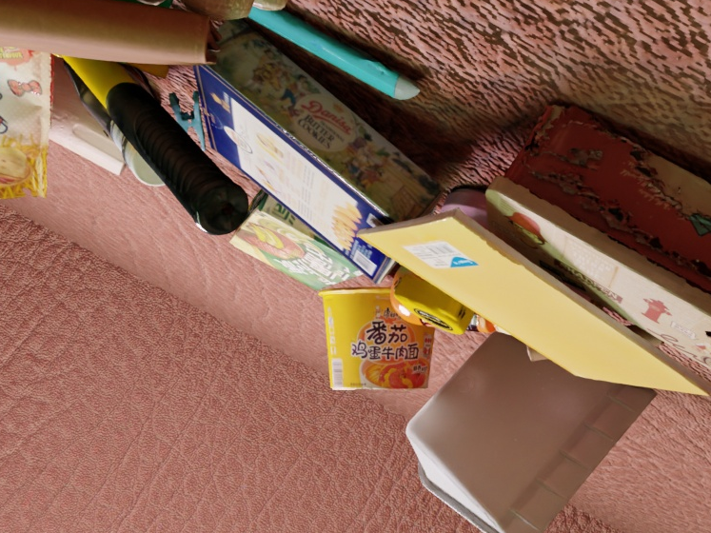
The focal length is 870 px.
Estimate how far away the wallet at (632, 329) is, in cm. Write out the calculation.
Edge pixels: (527, 350), (652, 335)
Physical span ≈ 10.2 cm
Apparent span = √((652 - 527)² + (350 - 335)²) = 126 px
Distance from the camera = focal length × physical span / apparent span = 870 × 10.2 / 126 = 70.4 cm
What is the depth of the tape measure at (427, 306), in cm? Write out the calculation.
Edge pixels: (393, 282), (468, 329)
Physical span ≈ 7.0 cm
Apparent span = √((468 - 393)² + (329 - 282)²) = 89 px
Distance from the camera = focal length × physical span / apparent span = 870 × 7.0 / 89 = 68.4 cm
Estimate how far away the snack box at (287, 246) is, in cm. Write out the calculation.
Edge pixels: (255, 196), (359, 276)
Physical span ≈ 13.0 cm
Apparent span = √((359 - 255)² + (276 - 196)²) = 131 px
Distance from the camera = focal length × physical span / apparent span = 870 × 13.0 / 131 = 86.3 cm
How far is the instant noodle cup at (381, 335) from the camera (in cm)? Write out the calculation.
Edge pixels: (325, 337), (434, 337)
Physical span ≈ 12.0 cm
Apparent span = 434 - 325 = 109 px
Distance from the camera = focal length × physical span / apparent span = 870 × 12.0 / 109 = 95.8 cm
